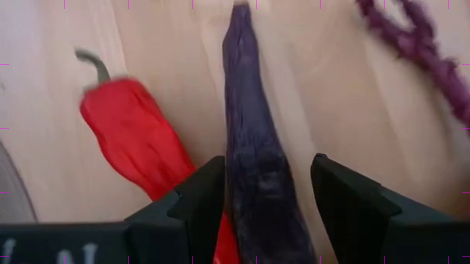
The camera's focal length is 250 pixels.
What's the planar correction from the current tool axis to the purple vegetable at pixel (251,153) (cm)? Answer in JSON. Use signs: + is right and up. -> {"right_cm": -0.8, "up_cm": 0.5}
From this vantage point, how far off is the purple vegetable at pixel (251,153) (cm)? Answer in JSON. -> {"result_cm": 10.9}
